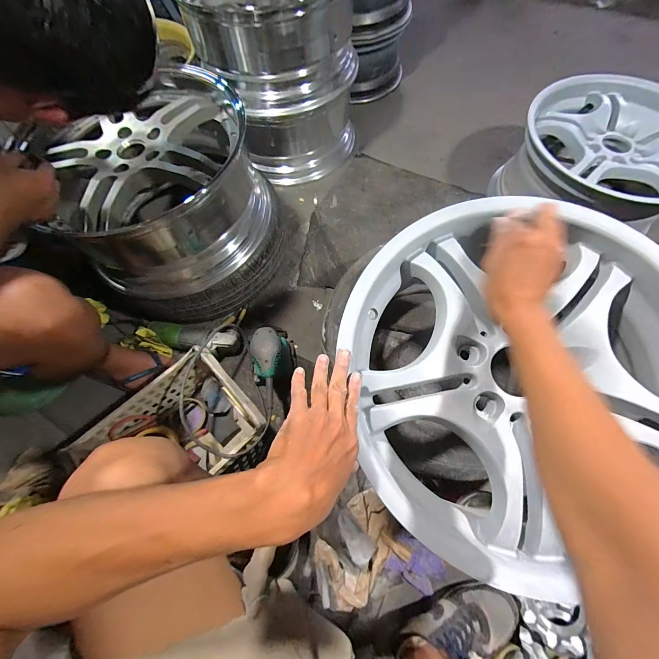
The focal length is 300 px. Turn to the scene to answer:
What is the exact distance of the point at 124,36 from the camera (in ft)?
1.191

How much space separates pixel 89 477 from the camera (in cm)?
27.3

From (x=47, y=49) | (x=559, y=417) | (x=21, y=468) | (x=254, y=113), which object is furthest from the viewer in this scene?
(x=254, y=113)

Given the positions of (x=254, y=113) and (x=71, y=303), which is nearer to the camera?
(x=71, y=303)

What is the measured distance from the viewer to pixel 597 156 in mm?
748

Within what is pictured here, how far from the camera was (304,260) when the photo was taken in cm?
92.9

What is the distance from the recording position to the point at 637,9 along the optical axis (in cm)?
133.9

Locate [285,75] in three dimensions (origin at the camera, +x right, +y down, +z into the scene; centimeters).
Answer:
(-12.7, -73.1, 86.8)

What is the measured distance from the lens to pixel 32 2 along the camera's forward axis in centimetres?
31.1

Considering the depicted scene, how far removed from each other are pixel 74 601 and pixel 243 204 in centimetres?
69.5

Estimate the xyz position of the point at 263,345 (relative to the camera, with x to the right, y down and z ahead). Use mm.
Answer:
(-150, 36, 688)

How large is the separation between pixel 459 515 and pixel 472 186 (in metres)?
1.008

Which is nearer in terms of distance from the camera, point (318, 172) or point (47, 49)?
point (47, 49)

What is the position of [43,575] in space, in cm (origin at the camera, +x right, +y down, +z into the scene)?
(-18.4, 15.8, 19.4)

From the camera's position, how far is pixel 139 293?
0.749m

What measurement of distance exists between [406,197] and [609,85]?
0.596 metres

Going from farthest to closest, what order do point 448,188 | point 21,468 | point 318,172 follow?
point 318,172
point 448,188
point 21,468

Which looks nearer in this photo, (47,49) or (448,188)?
(47,49)

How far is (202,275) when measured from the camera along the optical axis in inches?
29.87

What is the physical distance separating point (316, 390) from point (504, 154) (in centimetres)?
115.7

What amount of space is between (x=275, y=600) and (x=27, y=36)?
71.2 cm

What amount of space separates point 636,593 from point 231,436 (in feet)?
2.205

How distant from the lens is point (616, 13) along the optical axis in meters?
1.370
